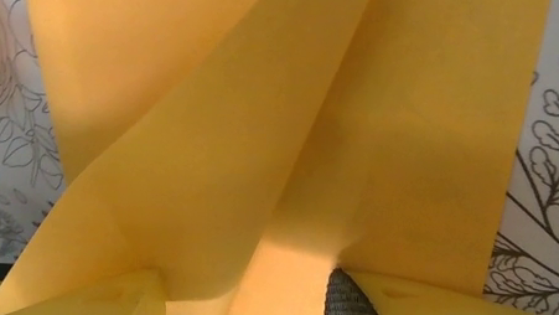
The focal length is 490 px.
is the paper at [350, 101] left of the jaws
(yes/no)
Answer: No.
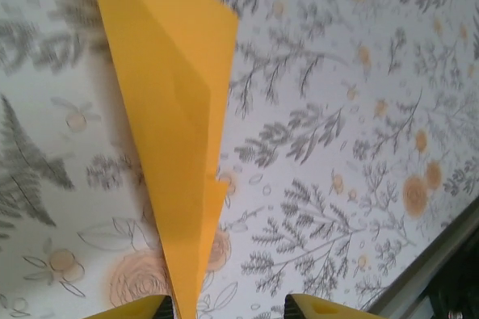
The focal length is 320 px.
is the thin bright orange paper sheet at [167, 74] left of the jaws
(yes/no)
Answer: Yes.
